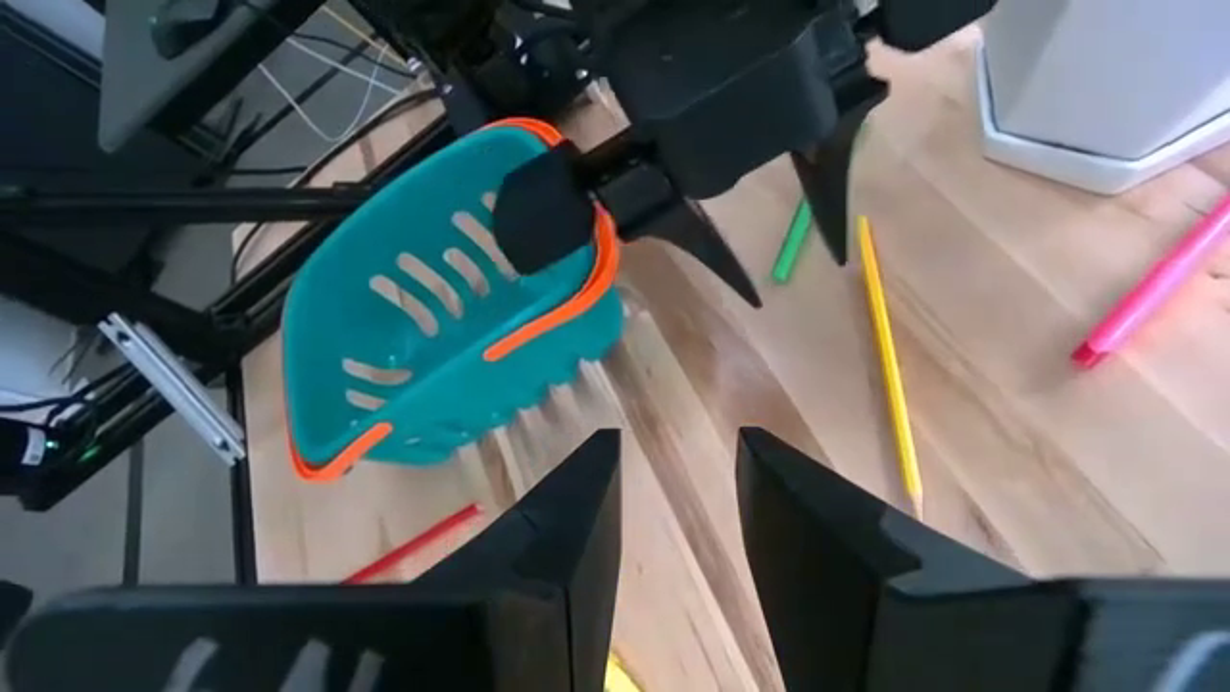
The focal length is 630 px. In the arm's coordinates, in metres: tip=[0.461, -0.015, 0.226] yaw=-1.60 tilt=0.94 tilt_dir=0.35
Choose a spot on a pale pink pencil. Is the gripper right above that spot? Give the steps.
Pale pink pencil: at (1177, 266)
Going straight down, the gripper lands at: (874, 594)
Offset right in the image: about 0.155 m
Offset up in the image: about 0.132 m
Image right, in the arm's axes = (cos(yaw), sin(yaw)) = (cos(-1.60), sin(-1.60)) = (-0.029, -1.000)
Image up, in the arm's axes = (-sin(yaw), cos(yaw)) = (1.000, -0.029)
Move = offset right * image right + offset up * image up = 0.155 * (-0.029, -1.000) + 0.132 * (1.000, -0.029) = (0.128, -0.159) m
Target = tip + move = (0.461, -0.015) + (0.128, -0.159) = (0.589, -0.174) m
Distance to move = sqrt(0.128^2 + (-0.159)^2) = 0.204 m
Lined up (within 0.02 m)? 0.204 >= 0.02, so no
